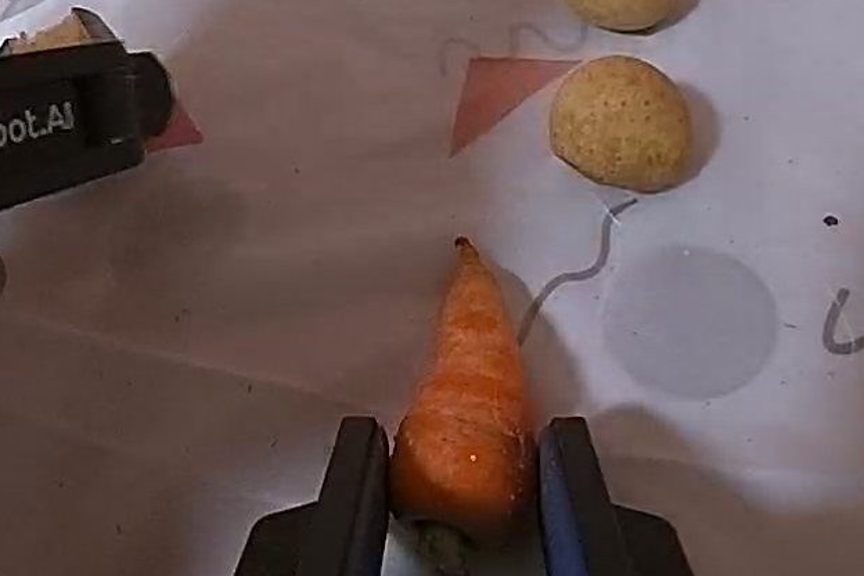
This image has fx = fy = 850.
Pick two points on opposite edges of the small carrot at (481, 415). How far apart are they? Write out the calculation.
True size ≈ 1.7 cm
Opposite edges: (414, 395), (526, 430)
Apparent size = √((526 − 414)² + (430 − 395)²) = 117 px
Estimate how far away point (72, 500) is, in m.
0.134
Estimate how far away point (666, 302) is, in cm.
14.6
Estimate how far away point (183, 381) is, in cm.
14.8
